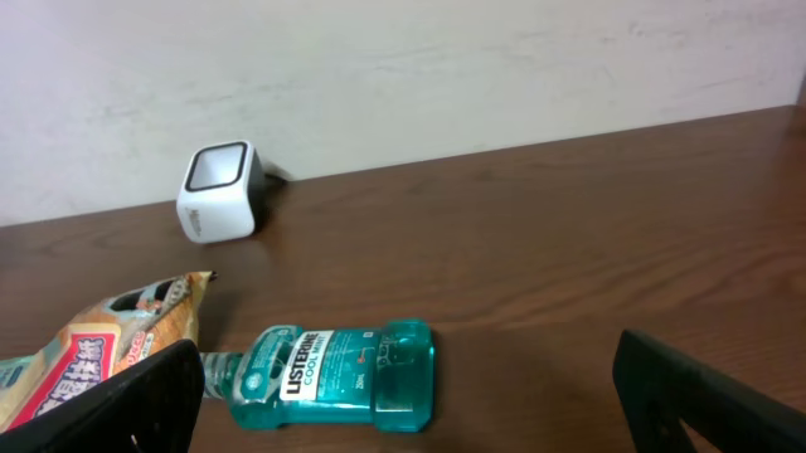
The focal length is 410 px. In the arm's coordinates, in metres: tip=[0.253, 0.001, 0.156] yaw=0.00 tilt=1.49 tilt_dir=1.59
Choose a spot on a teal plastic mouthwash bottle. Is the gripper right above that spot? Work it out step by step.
Teal plastic mouthwash bottle: pixel (350, 375)
Spot straight below the gripper: below the image
Error right in the image ≈ -0.052 m
Error up in the image ≈ 0.107 m
Image right, in the arm's axes = (cos(yaw), sin(yaw)) = (cos(0.00), sin(0.00)) = (1.000, 0.000)
Image up, in the arm's axes = (-sin(yaw), cos(yaw)) = (0.000, 1.000)
Move = error right × image right + error up × image up = -0.052 × (1.000, 0.000) + 0.107 × (0.000, 1.000) = (-0.052, 0.107) m
New position = tip + move = (0.253, 0.001) + (-0.052, 0.107) = (0.201, 0.108) m
Length of the move = √((-0.052)² + 0.107²) = 0.119 m
Lined up (within 0.02 m)? 0.119 ≥ 0.02, so no
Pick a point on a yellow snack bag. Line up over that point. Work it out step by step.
Yellow snack bag: pixel (144, 318)
Spot straight below the gripper: below the image
Error right in the image ≈ -0.209 m
Error up in the image ≈ 0.159 m
Image right, in the arm's axes = (cos(yaw), sin(yaw)) = (cos(0.00), sin(0.00)) = (1.000, 0.000)
Image up, in the arm's axes = (-sin(yaw), cos(yaw)) = (0.000, 1.000)
Move = error right × image right + error up × image up = -0.209 × (1.000, 0.000) + 0.159 × (0.000, 1.000) = (-0.209, 0.159) m
New position = tip + move = (0.253, 0.001) + (-0.209, 0.159) = (0.044, 0.160) m
Length of the move = √((-0.209)² + 0.159²) = 0.263 m
Lined up before moving (within 0.02 m)? 0.263 ≥ 0.02, so no
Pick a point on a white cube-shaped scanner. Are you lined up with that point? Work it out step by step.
White cube-shaped scanner: pixel (222, 194)
Spot straight below the gripper: below the image
Error right in the image ≈ -0.226 m
Error up in the image ≈ 0.358 m
Image right, in the arm's axes = (cos(yaw), sin(yaw)) = (cos(0.00), sin(0.00)) = (1.000, 0.000)
Image up, in the arm's axes = (-sin(yaw), cos(yaw)) = (0.000, 1.000)
Move = error right × image right + error up × image up = -0.226 × (1.000, 0.000) + 0.358 × (0.000, 1.000) = (-0.226, 0.358) m
New position = tip + move = (0.253, 0.001) + (-0.226, 0.358) = (0.027, 0.359) m
Length of the move = √((-0.226)² + 0.358²) = 0.423 m
Lined up (within 0.02 m)? 0.423 ≥ 0.02, so no
